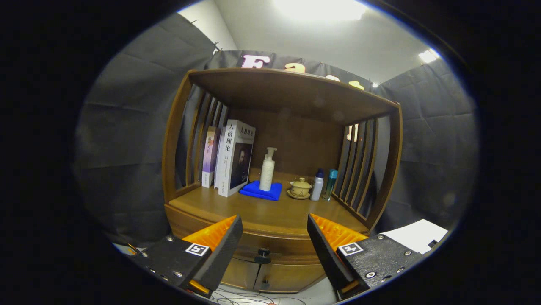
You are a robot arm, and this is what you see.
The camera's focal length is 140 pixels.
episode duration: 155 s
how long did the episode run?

155 s

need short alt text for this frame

Fisheye view of a gripper facing a wooden cabinet with books, bottles and a small lidded pot.

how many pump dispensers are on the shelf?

just one

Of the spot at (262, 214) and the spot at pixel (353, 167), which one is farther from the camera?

The spot at pixel (353, 167)

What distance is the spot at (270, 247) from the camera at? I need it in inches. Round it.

9 inches

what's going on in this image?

Two orange-padded gripper fingers point toward a brown wooden shelf unit holding books, a pump bottle on a blue cloth, a lidded pot and some smaller bottles, with dark cloth hung around it.

